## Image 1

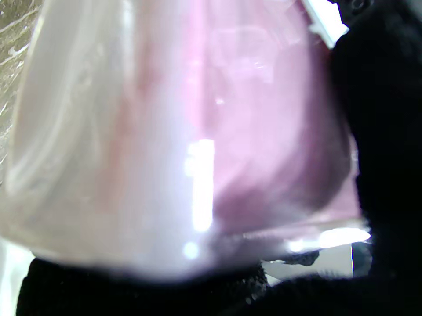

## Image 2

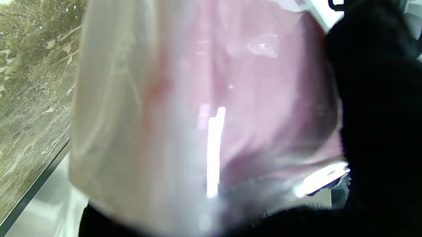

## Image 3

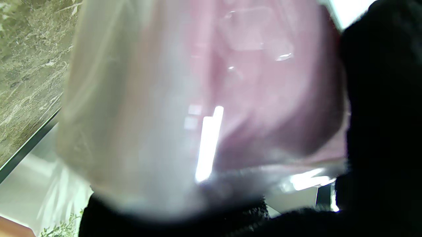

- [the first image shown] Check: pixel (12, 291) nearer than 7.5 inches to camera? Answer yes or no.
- No.
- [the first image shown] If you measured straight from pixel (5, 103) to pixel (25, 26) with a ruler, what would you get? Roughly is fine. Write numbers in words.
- Four inches.
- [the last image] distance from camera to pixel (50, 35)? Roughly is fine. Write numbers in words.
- Nine inches.
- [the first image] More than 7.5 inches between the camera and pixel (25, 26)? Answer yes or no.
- Yes.
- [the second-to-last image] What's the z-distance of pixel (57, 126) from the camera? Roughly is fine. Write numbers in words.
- Fourteen inches.
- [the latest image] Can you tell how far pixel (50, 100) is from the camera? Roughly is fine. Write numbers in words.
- Fourteen inches.
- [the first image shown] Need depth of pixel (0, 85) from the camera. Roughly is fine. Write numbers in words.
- Ten inches.
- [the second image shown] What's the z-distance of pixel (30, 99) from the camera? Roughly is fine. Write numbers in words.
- Nine inches.
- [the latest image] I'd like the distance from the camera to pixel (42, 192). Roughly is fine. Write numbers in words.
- Eighteen inches.
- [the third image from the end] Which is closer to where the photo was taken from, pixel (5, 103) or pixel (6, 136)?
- Pixel (5, 103).
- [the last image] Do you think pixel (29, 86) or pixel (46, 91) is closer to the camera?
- Pixel (29, 86).
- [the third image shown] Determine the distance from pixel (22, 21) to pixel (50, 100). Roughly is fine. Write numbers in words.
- Nine inches.
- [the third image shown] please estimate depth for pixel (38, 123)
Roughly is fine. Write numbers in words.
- Fifteen inches.
